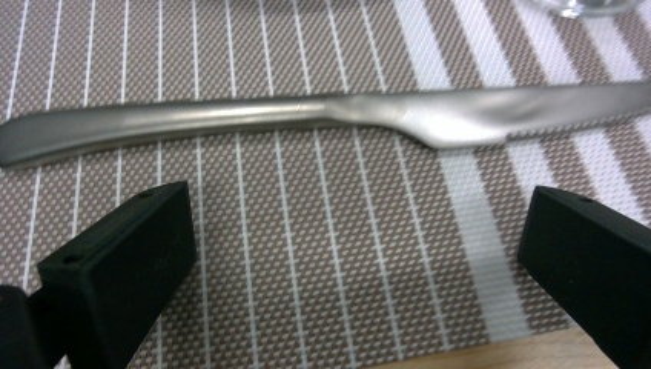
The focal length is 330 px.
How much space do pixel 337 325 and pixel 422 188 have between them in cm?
4.9

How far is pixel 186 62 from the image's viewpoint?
0.398ft

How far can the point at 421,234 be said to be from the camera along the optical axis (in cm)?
10.1

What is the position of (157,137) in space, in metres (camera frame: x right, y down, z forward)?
(-0.055, -0.015, 0.109)

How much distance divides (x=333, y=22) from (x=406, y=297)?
101mm

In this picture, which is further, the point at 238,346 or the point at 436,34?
the point at 436,34

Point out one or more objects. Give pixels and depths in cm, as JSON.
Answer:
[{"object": "steel knife", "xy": [330, 119], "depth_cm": 10.8}]

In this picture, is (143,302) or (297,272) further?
(297,272)

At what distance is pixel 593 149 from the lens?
0.356 feet

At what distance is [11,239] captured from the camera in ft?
0.333

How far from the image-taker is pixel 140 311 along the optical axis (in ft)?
0.214

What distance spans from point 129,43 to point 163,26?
14 mm

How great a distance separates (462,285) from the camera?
0.096 m

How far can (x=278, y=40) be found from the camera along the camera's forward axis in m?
0.124

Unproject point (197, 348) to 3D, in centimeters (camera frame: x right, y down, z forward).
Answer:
(-3.6, 4.5, 9.2)

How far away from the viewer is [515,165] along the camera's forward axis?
0.352ft

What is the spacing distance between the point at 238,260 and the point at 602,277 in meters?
0.087

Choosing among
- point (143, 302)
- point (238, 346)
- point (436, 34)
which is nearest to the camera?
point (143, 302)
